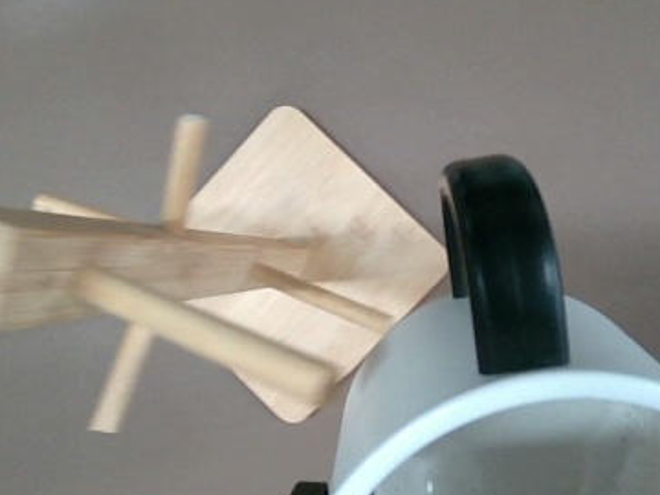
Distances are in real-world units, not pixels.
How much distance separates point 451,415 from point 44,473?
487 millimetres

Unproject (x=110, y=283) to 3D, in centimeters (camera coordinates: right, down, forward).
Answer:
(-5.8, 1.0, 19.2)

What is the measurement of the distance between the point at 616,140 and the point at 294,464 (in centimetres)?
31.0

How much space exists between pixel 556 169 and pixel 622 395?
1.227 ft

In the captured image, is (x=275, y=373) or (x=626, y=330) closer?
(x=275, y=373)

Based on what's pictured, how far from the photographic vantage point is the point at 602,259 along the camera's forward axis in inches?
18.12

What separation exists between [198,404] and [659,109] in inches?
14.62

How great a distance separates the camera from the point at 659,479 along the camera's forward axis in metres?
0.177

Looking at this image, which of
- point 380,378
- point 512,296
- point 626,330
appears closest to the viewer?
point 512,296

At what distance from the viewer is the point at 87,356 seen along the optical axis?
519mm

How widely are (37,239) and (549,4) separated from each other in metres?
0.396

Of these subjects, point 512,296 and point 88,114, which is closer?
point 512,296

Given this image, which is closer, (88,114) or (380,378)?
(380,378)

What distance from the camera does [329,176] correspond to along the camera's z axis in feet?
1.578

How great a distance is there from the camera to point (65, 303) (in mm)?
193

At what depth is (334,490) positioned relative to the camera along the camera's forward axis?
124 millimetres

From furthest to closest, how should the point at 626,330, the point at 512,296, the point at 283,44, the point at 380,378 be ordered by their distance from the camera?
1. the point at 283,44
2. the point at 626,330
3. the point at 380,378
4. the point at 512,296

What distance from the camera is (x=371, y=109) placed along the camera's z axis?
48.7cm

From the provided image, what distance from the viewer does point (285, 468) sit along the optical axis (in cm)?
49.4

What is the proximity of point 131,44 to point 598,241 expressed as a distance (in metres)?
0.351

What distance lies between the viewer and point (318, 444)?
1.605 ft

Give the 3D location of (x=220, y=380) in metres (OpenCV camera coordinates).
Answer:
(-0.076, 0.094, 0.503)

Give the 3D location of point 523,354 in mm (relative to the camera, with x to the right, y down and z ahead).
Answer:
(33, 18, 120)
